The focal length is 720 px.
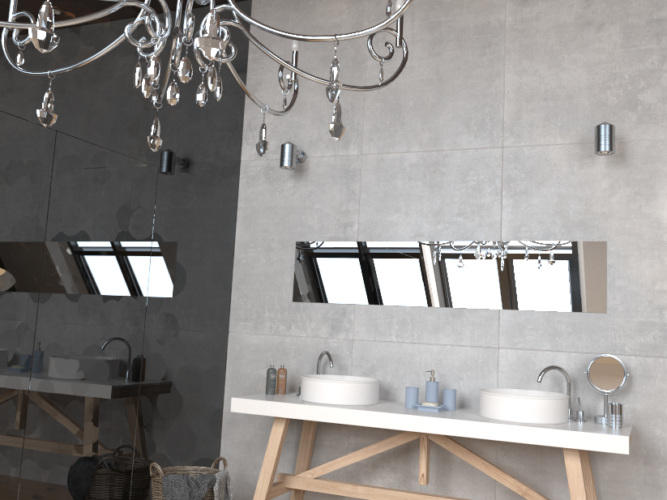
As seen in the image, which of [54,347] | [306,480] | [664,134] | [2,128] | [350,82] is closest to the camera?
[2,128]

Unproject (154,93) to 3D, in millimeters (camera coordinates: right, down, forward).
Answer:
(-695, -608, 2789)

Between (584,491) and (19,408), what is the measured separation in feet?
8.25

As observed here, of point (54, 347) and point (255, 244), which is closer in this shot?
point (54, 347)

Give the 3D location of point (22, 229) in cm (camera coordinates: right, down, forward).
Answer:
(-135, -9, 314)

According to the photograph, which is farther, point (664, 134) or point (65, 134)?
point (664, 134)

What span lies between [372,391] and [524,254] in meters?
1.12

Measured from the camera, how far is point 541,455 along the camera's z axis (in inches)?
149

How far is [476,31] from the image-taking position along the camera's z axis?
4205 mm

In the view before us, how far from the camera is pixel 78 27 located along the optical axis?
3.42 meters

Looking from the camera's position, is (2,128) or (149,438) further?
(149,438)

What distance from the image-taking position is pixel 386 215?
430 cm

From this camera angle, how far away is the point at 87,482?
3.52m

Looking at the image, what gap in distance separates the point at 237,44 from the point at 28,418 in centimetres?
269

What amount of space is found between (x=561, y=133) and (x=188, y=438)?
9.06ft

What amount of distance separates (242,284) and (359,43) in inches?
67.3

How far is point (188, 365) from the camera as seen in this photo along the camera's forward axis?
4.26m

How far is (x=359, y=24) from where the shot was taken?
14.9ft

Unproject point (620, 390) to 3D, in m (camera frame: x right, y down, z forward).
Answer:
(1.47, 0.72, 3.67)

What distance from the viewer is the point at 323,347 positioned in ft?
14.3

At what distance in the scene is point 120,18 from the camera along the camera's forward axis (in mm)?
3691

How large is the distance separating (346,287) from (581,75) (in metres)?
1.81

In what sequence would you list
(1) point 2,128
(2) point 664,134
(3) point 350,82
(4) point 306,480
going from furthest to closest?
(3) point 350,82 → (4) point 306,480 → (2) point 664,134 → (1) point 2,128
